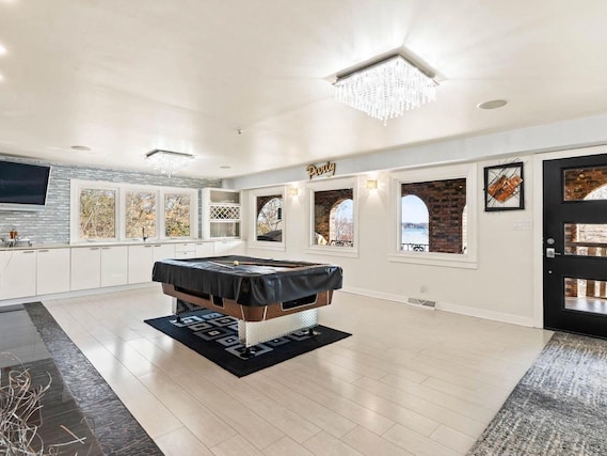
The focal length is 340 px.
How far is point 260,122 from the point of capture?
3935 mm

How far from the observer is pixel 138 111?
3.56 meters

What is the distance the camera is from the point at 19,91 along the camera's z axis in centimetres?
305

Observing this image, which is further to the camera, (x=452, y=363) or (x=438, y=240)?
(x=438, y=240)

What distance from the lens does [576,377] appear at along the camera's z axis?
2.87 m

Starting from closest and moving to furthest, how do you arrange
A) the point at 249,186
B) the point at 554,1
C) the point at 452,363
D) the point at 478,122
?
the point at 554,1 < the point at 452,363 < the point at 478,122 < the point at 249,186

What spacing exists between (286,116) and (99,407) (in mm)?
3061

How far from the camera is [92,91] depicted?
3.04 meters

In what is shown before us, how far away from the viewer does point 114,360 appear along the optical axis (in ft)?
10.7

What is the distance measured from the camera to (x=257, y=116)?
148 inches

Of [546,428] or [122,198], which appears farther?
[122,198]

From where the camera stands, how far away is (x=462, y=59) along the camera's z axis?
7.96 feet

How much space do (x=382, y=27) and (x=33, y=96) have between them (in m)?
3.17

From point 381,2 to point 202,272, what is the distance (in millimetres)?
2976

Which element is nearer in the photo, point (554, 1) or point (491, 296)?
point (554, 1)

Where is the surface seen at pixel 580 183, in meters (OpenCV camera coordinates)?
(3.31, -0.53, 4.01)

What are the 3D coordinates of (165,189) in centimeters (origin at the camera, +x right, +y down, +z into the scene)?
(-313, -88, 784)

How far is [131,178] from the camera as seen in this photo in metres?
7.31

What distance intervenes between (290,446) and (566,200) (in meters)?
4.20

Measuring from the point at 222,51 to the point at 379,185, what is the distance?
4.17 m

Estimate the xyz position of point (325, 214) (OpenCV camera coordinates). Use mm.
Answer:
(485, -297, 7281)

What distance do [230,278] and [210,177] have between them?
5699 millimetres

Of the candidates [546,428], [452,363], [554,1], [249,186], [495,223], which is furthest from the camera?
[249,186]
